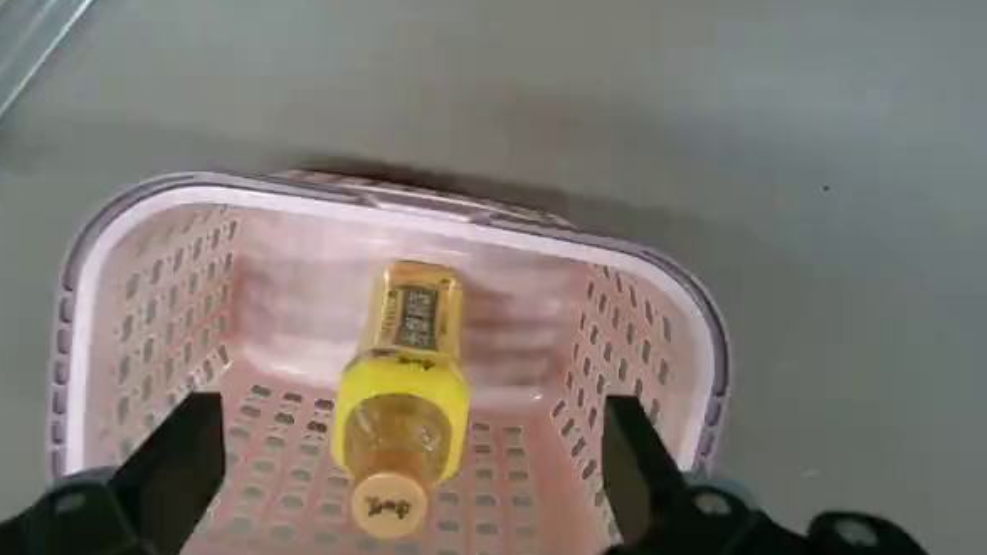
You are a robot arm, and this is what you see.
fingertip-to-gold cap distance: 11 centimeters
the yellow drink bottle distance from fingertips: 14 centimeters
the pink basket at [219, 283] forward distance from tips along the approach axis: 26 centimeters
the pink basket L/R of the gripper: Left
